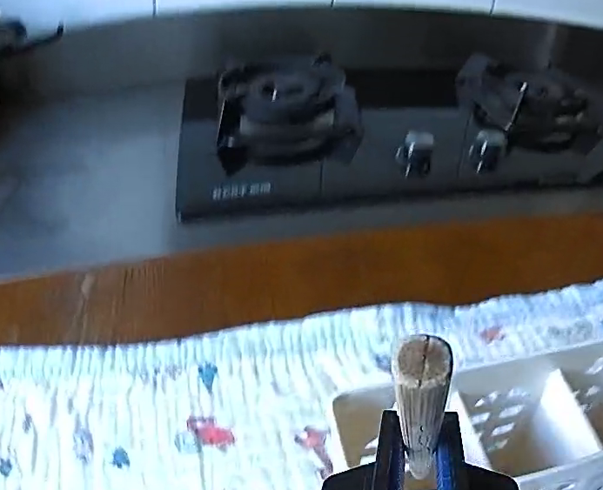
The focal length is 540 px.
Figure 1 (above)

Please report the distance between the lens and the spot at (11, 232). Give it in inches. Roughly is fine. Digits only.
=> 23
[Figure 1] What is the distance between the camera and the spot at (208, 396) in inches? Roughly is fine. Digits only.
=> 16
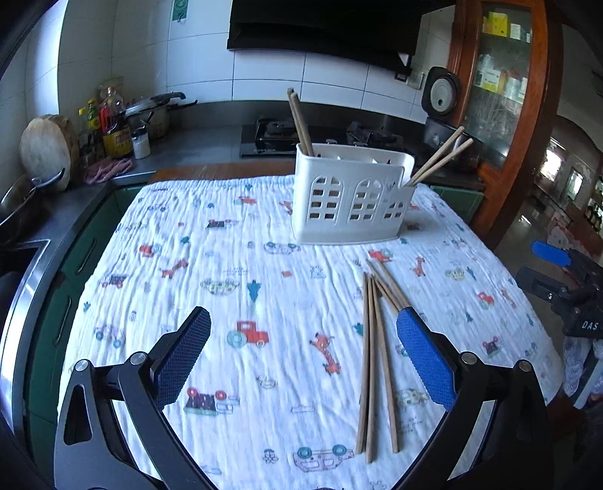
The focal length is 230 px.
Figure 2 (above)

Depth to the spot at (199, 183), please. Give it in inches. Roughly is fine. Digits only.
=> 19
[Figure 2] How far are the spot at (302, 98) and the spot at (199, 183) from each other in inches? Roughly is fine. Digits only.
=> 31
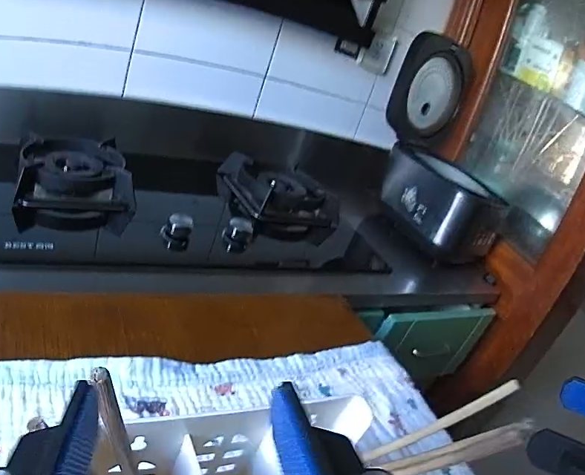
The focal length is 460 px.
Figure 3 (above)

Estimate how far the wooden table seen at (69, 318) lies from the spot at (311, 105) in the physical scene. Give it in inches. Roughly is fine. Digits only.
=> 34
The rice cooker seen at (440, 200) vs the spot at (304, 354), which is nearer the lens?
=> spot at (304, 354)
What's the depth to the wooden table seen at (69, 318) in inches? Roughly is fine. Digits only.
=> 18
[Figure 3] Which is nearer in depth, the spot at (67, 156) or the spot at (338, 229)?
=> spot at (67, 156)
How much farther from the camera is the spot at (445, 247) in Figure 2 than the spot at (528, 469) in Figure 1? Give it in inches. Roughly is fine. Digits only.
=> 4
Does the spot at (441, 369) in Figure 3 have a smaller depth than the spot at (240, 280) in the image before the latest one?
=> No
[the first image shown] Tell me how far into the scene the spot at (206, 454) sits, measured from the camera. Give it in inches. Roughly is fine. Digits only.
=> 14
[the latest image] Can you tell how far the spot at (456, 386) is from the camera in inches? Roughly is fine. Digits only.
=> 45
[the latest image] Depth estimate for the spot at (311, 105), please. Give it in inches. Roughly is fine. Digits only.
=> 46
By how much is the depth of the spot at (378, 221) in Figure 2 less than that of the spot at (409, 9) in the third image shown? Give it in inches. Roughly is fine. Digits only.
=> 30
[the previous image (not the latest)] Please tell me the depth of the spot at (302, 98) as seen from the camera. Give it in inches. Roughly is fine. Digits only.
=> 38
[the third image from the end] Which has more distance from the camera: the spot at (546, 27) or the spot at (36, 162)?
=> spot at (546, 27)
